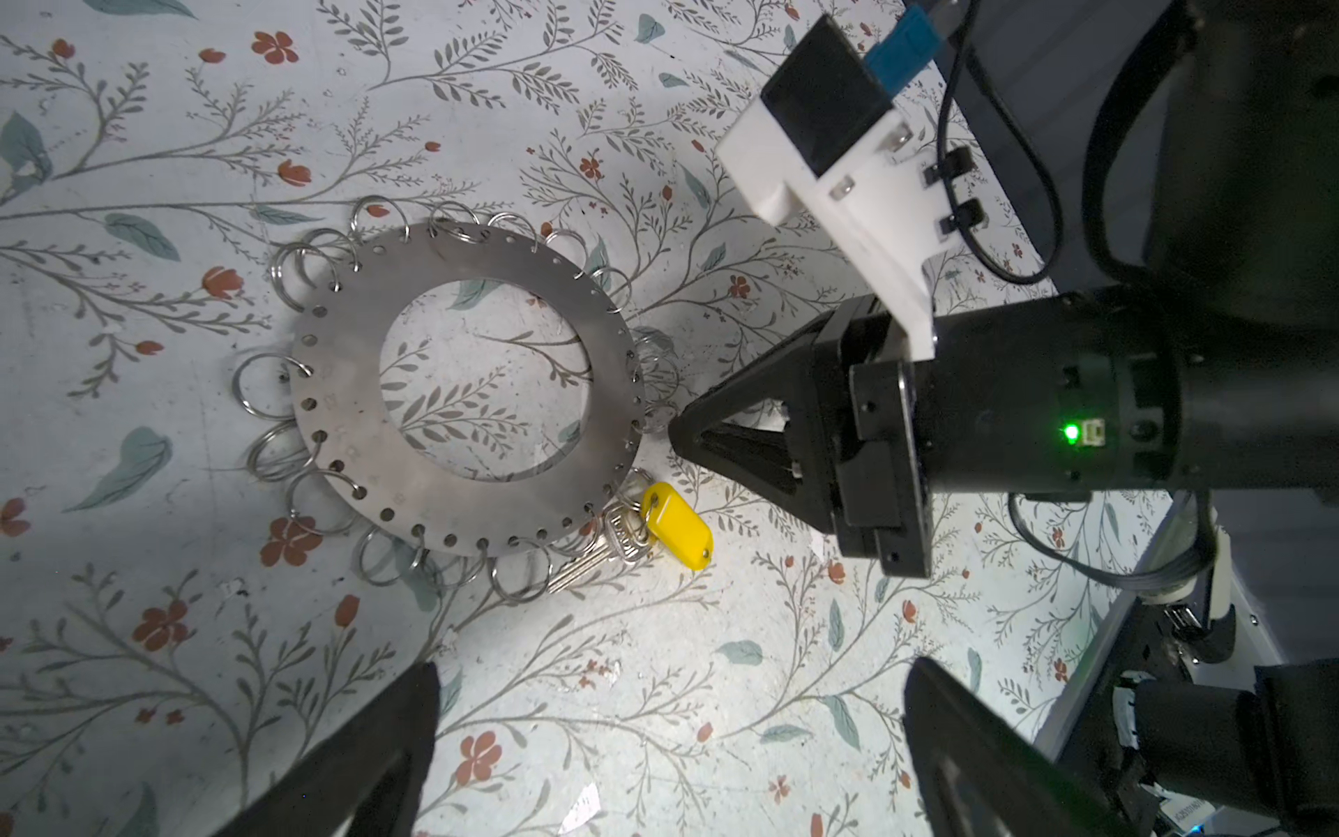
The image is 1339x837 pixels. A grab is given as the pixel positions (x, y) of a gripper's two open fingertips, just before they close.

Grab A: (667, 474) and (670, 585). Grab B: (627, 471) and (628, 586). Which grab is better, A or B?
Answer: A

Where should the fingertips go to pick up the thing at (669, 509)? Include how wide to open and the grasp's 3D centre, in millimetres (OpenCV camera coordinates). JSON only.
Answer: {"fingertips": [[644, 565], [697, 496]], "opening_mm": 41, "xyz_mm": [1, 49, 220]}

